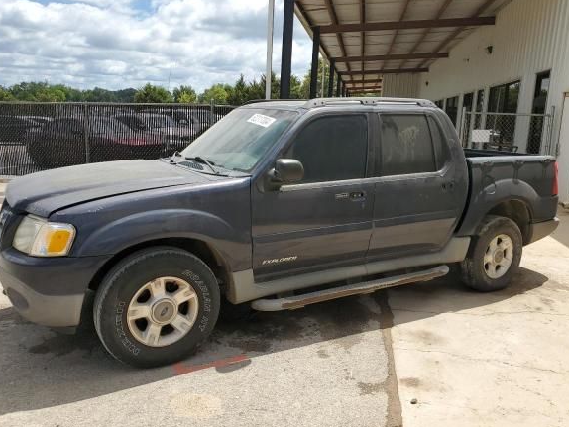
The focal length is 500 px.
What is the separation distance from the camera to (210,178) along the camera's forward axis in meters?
3.65

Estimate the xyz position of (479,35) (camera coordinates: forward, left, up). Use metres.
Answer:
(17.51, -6.84, 6.27)

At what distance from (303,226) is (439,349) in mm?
1401

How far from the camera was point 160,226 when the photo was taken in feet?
10.8

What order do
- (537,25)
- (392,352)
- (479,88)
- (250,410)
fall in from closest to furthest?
(250,410), (392,352), (537,25), (479,88)

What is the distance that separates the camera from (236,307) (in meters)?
4.53

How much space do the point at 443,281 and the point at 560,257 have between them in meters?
2.20

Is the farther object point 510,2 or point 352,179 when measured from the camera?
point 510,2

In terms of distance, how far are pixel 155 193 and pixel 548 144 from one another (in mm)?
10010

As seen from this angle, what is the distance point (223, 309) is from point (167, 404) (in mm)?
1475

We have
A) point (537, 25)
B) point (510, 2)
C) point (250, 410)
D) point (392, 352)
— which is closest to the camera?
point (250, 410)

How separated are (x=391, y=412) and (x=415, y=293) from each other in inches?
86.5

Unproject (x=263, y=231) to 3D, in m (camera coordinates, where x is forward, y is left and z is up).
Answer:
(3.68, 0.16, -0.13)

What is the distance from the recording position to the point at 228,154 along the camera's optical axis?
162 inches

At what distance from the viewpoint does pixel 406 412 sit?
3.01 meters

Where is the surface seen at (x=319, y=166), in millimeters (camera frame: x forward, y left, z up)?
(3931, -276, 366)

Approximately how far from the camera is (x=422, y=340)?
3977mm

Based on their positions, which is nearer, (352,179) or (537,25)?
(352,179)

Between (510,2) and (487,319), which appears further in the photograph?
(510,2)

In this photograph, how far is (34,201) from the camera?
3325 millimetres

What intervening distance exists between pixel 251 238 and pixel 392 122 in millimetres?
1662

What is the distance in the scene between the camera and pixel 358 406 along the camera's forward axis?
306 cm

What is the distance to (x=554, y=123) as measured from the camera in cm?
1048
